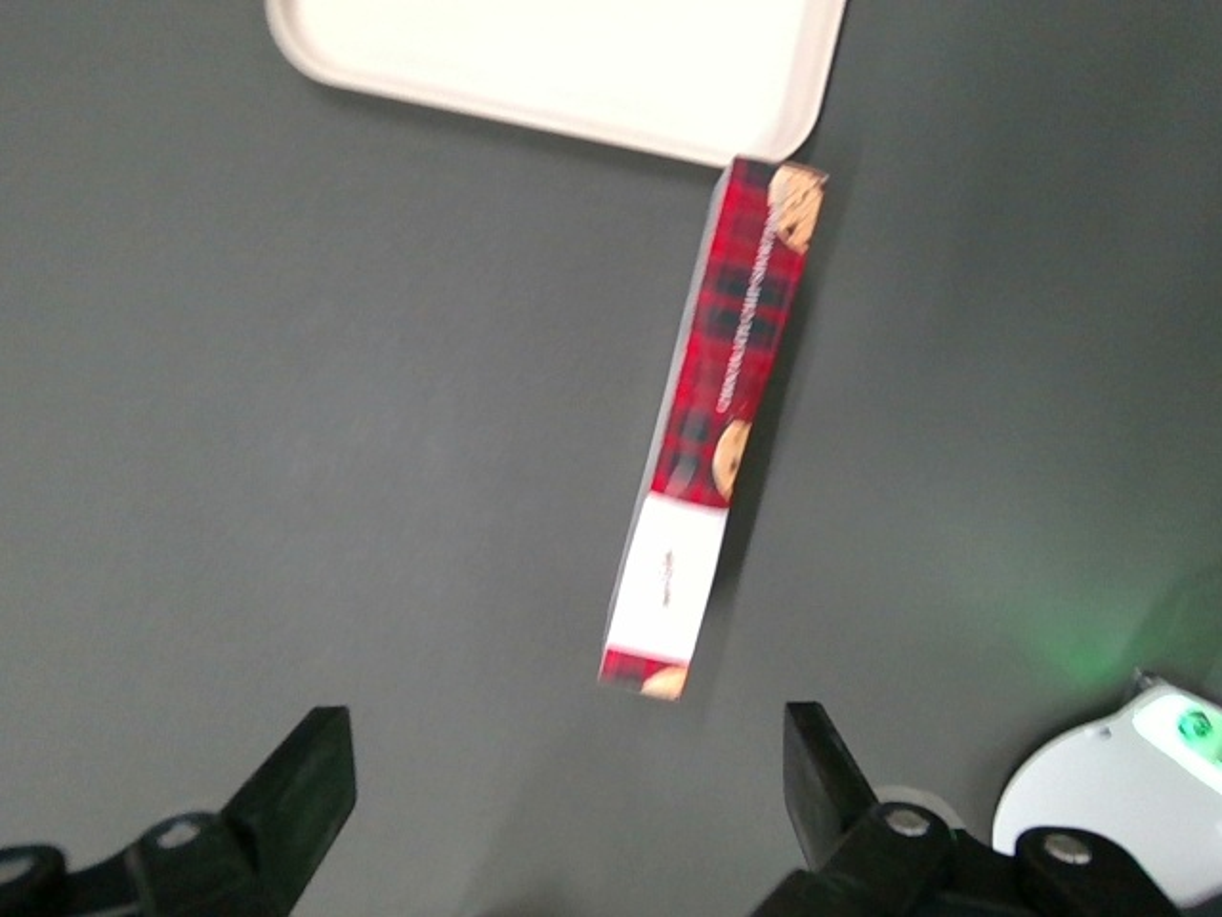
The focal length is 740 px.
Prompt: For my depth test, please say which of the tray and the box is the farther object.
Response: The tray, by depth.

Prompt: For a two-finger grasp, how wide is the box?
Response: Best guess: 0.039 meters.

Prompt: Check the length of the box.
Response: That's around 0.230 meters.

